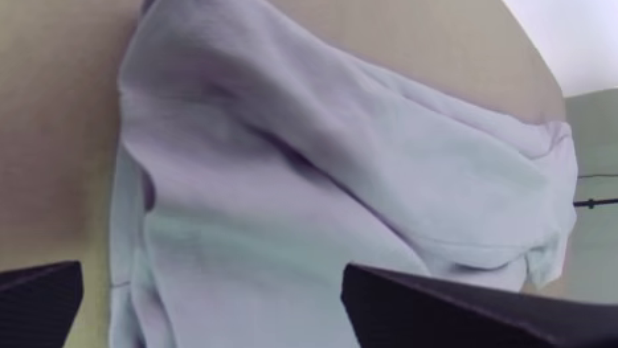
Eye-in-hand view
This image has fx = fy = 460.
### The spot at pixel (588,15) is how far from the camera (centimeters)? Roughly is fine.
62

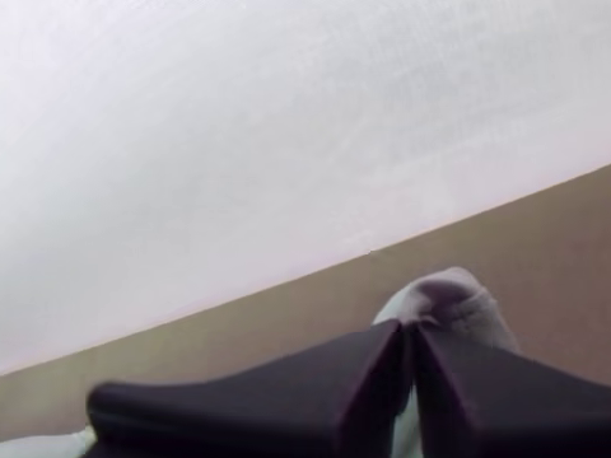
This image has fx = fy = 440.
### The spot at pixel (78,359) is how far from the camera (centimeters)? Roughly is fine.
37

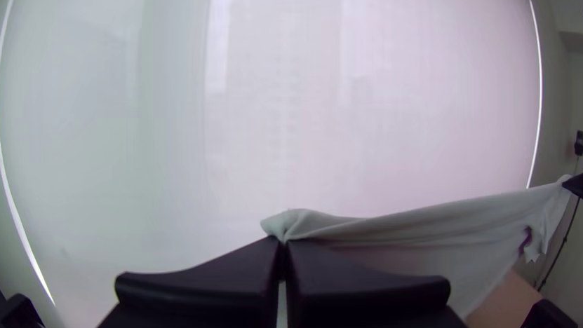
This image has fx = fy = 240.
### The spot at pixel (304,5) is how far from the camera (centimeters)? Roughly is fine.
36

